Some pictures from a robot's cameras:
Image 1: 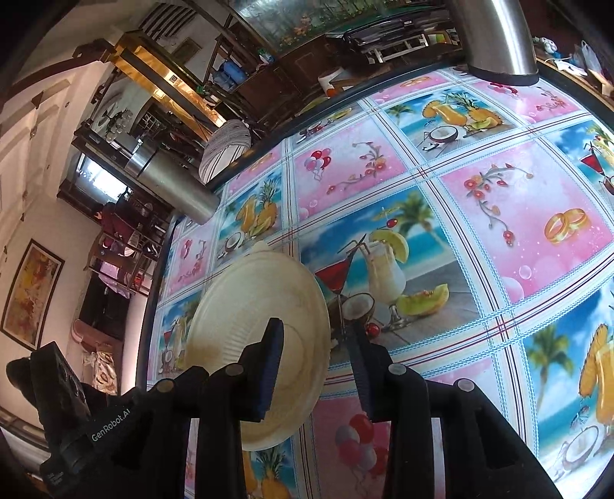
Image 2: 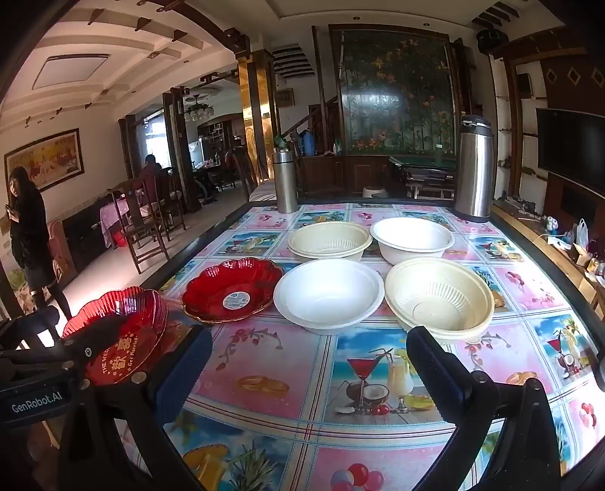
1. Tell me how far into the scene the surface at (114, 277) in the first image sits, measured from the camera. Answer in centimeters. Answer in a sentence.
Measured from the camera, the surface at (114, 277) in the first image is 179.7 cm away.
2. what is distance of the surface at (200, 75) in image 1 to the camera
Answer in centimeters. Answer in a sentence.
The distance from the camera to the surface at (200, 75) in image 1 is 220.4 cm.
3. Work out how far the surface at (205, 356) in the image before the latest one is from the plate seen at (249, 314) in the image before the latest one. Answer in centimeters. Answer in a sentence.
From the surface at (205, 356) in the image before the latest one to the plate seen at (249, 314) in the image before the latest one it is 5.8 cm.
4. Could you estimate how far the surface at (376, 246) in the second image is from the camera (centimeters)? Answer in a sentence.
The surface at (376, 246) in the second image lies at roughly 45.4 cm from the camera.
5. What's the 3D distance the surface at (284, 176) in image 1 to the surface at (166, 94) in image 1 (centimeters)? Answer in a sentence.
In the real scene, the surface at (284, 176) in image 1 and the surface at (166, 94) in image 1 are separated by 325.2 cm, point to point.
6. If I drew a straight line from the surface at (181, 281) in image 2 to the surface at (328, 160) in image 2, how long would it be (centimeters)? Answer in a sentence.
Between the surface at (181, 281) in image 2 and the surface at (328, 160) in image 2, the distance is 306.2 cm.
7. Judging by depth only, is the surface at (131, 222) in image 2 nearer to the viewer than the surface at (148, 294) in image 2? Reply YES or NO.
NO
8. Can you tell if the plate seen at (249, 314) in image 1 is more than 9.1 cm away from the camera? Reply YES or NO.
YES
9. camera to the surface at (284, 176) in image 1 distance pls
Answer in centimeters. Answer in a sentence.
The distance between the lens and the surface at (284, 176) in image 1 is 31.0 cm.
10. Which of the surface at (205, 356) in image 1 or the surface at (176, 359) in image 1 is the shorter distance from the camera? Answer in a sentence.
Checking the surface at (205, 356) in image 1 against the surface at (176, 359) in image 1, the one with less depth is the surface at (205, 356) in image 1.
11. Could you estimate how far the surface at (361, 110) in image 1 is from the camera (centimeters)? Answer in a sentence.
The camera is separated from the surface at (361, 110) in image 1 by 28.7 cm.
